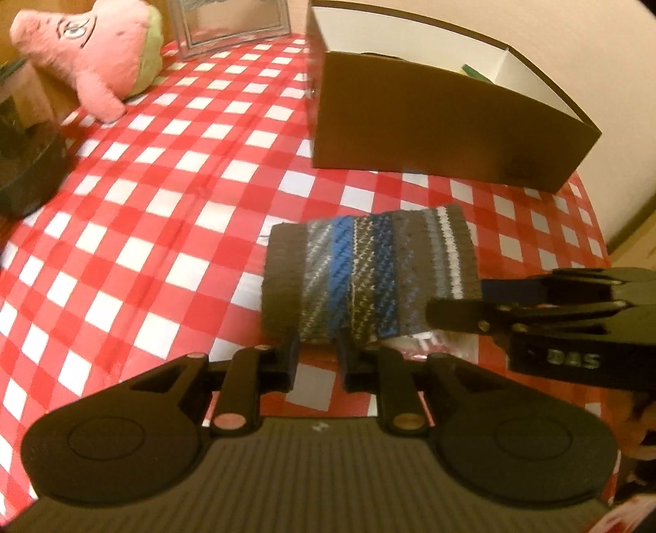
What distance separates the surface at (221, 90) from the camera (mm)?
347 mm from the camera.
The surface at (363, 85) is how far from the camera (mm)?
About 202 mm from the camera.
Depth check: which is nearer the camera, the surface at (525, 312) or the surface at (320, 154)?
Closer: the surface at (525, 312)
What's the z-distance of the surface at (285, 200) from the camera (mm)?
256 mm.
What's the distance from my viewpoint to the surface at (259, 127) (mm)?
It's about 306 mm away.
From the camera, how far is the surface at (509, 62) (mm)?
Looks like 353 mm.
